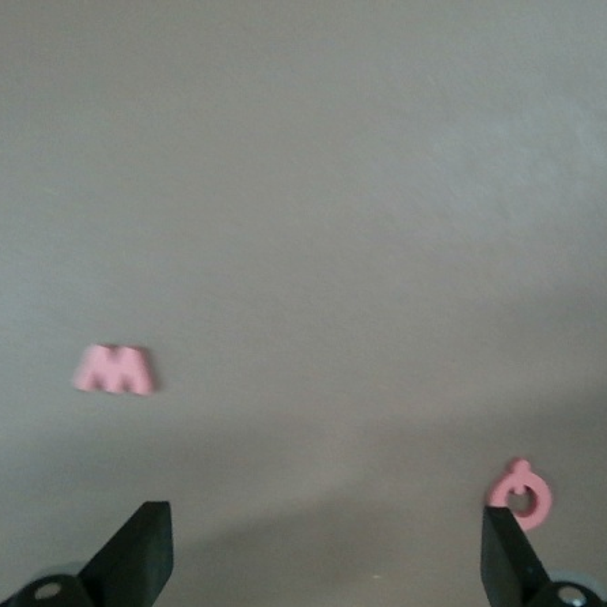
Operator: Find the true width of the pink letter at column 116, row 368. Tell me briefly.
Robot: Just about 23 mm.
Operator: Before I go further, how long is the pink letter at column 116, row 368? Tell me briefly.
Robot: It measures roughly 35 mm.
Operator: Tell me how far into the scene the pink letter at column 116, row 368 sits, measured from the camera. Tell me briefly.
Robot: It's about 261 mm away.
